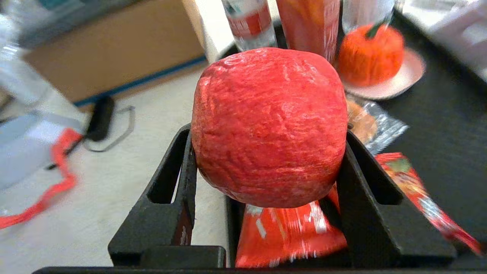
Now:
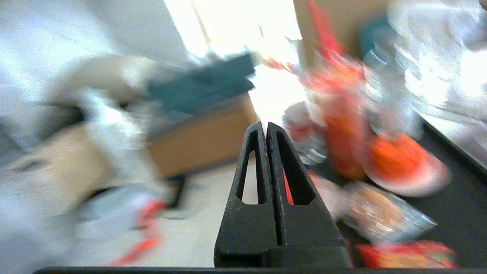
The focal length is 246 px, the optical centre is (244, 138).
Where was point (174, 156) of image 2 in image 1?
[81, 71]
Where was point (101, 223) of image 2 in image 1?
out of view
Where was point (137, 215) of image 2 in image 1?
[45, 151]
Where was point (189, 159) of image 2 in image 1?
[104, 74]
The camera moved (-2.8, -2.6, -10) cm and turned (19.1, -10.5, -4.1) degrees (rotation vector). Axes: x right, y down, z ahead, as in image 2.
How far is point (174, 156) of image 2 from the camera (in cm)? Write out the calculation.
In image 1: (81, 71)
Lens distortion: small
With the camera's turn undone = (81, 71) rotated by (-19.1, 10.5, 4.1) degrees = (146, 148)
Shift in x = 146 - 174 = -28 px
Pixels from centre = 146 - 244 = -98 px
Depth = (focal length * move right - pixels from centre * move ahead) / shift = (246 * (-2.8) - (-98) * (-10)) / (-28) = (-688.8 - 980) / (-28) = -1668.8 / (-28) = 59.6 cm
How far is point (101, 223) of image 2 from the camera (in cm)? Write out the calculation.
In image 1: out of view, so can't triangulate
Depth by eye ≈ 52.5 cm
